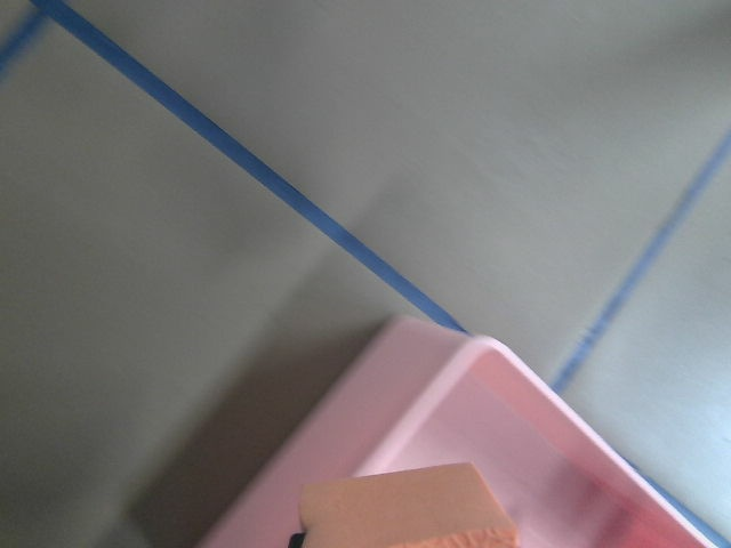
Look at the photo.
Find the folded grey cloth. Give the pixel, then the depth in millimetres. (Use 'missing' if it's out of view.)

missing

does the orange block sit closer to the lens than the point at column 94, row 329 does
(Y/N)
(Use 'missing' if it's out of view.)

Y

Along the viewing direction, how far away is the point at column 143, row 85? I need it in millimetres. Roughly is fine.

284

